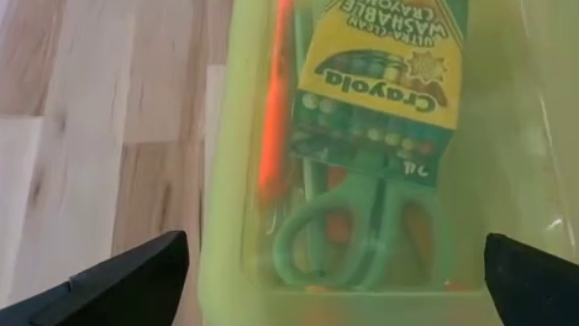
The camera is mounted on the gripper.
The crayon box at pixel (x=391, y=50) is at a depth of 7 inches.
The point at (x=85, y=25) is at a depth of 10 inches.
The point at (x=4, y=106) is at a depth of 9 inches.
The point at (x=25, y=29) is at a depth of 10 inches.
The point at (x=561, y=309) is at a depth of 3 inches.
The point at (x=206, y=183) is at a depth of 8 inches.
